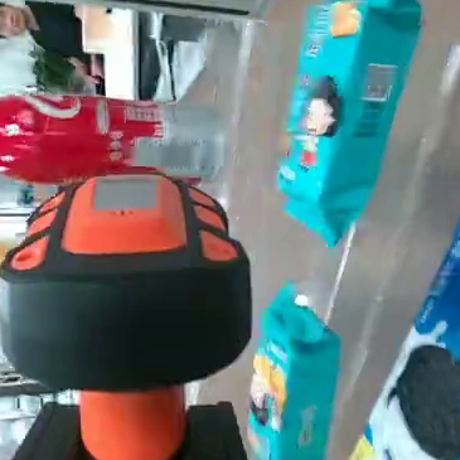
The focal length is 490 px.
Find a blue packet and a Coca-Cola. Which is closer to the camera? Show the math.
Blue packet: pixel (361, 37), depth ≈ 20.0 cm
Coca-Cola: pixel (30, 138), depth ≈ 26.3 cm
Comparison: 20.0 < 26.3
Closer to the camera: blue packet
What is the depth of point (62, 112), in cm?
26.3
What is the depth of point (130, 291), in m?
0.09
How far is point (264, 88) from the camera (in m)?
0.56
